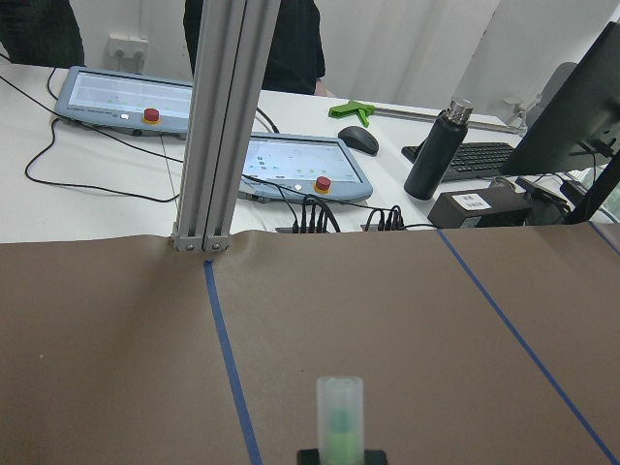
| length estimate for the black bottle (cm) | 23.0 |
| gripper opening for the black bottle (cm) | 6.8 |
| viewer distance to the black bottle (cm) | 96.1 |
